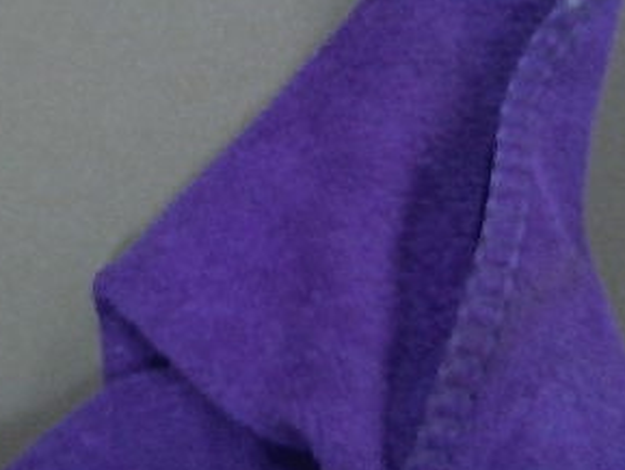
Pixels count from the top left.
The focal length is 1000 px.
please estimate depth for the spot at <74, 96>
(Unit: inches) 6.2
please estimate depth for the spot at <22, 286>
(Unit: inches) 6.2
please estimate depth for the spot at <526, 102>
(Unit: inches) 5.5
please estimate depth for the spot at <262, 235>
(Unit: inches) 5.3
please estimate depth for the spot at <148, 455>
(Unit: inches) 5.3
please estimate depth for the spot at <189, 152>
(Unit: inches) 6.2
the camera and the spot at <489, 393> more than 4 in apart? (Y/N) Y.
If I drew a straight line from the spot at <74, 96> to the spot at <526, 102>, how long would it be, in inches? 2.7
